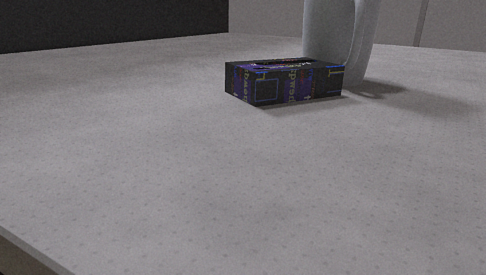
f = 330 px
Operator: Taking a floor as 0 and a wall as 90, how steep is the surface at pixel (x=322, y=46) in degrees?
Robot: 85
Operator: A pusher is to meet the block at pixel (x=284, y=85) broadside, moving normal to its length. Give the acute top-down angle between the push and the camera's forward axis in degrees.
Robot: 29
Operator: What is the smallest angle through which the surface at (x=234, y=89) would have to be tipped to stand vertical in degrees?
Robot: 0
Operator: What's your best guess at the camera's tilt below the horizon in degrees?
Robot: 22
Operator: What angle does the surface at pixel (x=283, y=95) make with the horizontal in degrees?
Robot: 90
